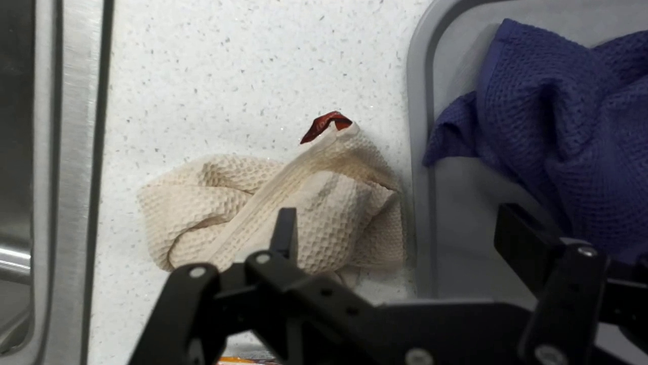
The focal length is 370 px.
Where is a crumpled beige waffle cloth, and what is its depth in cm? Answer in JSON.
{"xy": [324, 217], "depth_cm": 21.2}
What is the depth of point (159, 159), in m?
0.275
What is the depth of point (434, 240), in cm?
29.4
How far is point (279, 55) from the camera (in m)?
0.251
